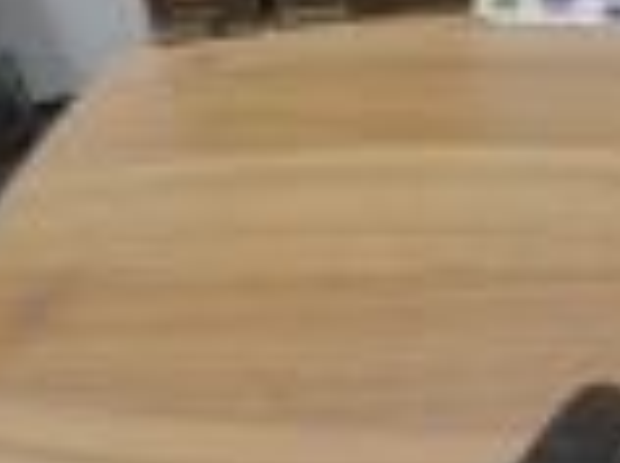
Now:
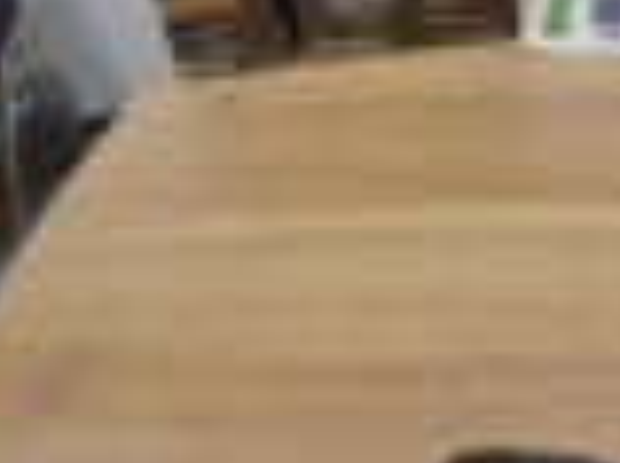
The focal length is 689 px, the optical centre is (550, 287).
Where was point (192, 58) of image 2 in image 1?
[168, 23]
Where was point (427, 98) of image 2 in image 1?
[388, 59]
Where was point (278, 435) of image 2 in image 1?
[254, 336]
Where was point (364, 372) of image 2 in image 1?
[333, 282]
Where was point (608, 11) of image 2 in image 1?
out of view
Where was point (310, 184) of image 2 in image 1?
[280, 130]
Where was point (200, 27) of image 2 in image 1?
out of view
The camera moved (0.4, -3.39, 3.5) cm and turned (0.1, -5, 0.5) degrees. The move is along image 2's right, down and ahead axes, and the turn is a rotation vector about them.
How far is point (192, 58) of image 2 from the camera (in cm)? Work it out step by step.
Match in image 1: (168, 23)
Lens distortion: too large to triangulate
Estimated depth ≈ 43.3 cm
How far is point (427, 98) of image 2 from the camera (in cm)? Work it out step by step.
Match in image 1: (388, 59)
Lens distortion: too large to triangulate
Estimated depth ≈ 40.2 cm
